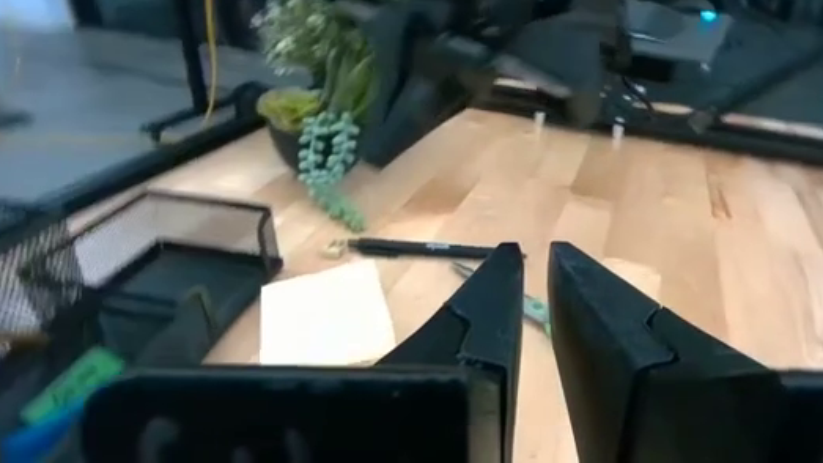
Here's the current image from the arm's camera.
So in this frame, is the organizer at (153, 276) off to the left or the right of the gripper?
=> left
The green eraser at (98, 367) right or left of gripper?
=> left
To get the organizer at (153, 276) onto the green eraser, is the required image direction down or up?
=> down
